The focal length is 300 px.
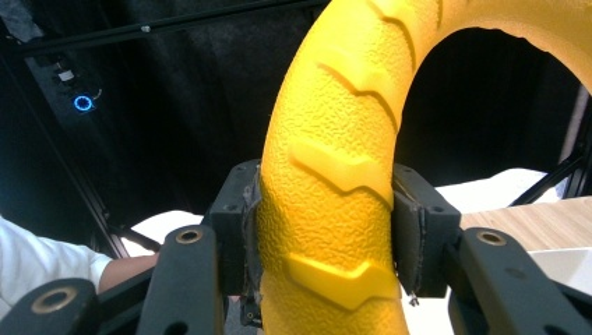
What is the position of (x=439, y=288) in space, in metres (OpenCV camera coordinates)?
(0.036, 0.031, 0.076)

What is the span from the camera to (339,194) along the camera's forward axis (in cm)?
7.6

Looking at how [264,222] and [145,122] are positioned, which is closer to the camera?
[264,222]

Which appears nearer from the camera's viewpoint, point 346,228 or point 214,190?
point 346,228

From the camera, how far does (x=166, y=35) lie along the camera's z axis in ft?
3.428

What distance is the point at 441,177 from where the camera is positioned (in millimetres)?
1351

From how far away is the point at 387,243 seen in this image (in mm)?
80

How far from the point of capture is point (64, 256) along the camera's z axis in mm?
423

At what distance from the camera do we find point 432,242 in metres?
0.073

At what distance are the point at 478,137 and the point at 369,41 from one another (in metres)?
1.413

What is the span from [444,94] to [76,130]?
1.481 m

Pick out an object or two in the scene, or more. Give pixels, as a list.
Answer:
- ring (335, 183)

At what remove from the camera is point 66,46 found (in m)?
1.053

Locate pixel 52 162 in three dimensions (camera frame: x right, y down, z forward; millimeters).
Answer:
(-961, -18, 1190)

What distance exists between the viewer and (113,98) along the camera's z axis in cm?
116.2

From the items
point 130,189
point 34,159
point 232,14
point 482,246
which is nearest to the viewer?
point 482,246

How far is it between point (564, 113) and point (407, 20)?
5.020 feet

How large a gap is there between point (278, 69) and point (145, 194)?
0.828 m
